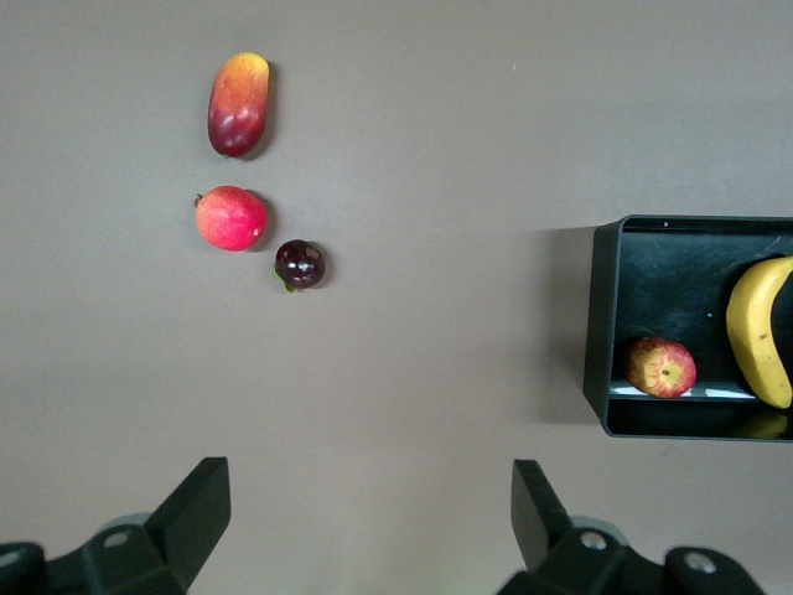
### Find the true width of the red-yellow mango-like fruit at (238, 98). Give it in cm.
6.2 centimetres

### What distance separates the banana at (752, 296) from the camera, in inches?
21.9 inches

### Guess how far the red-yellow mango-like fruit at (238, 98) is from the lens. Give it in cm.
54.5 centimetres

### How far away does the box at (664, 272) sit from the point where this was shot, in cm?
59.5 centimetres

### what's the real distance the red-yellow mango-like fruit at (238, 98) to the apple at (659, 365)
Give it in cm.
56.9 centimetres

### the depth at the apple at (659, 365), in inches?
21.5 inches

